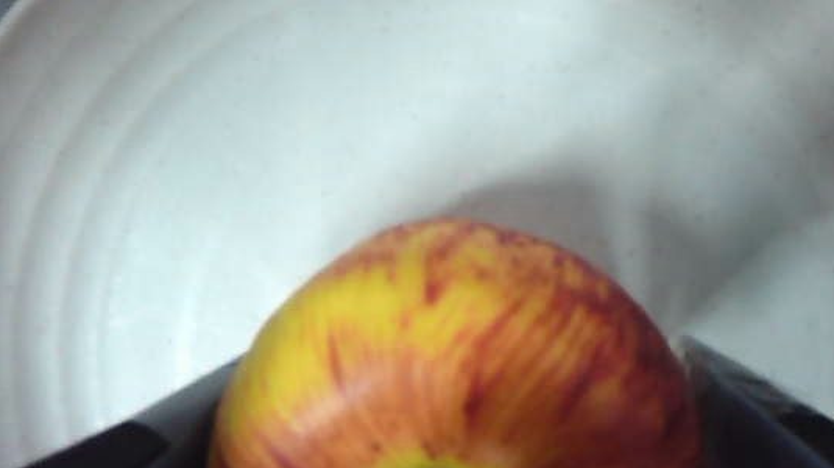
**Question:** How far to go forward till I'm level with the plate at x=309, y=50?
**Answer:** 1.2 inches

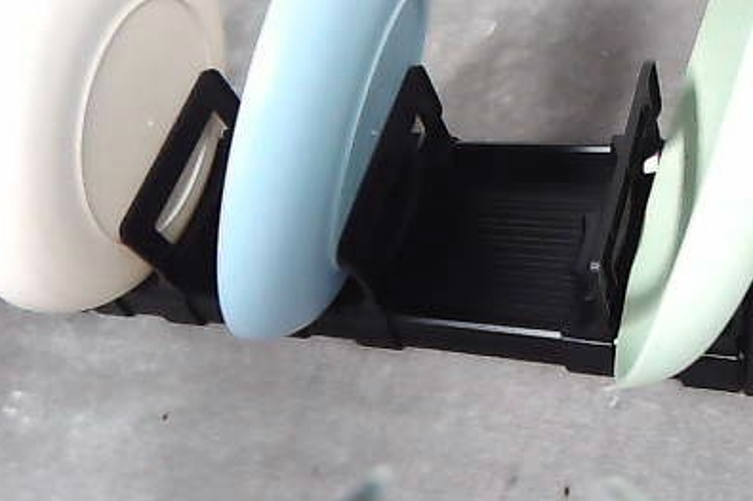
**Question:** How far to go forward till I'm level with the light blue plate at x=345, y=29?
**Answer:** 7.2 inches

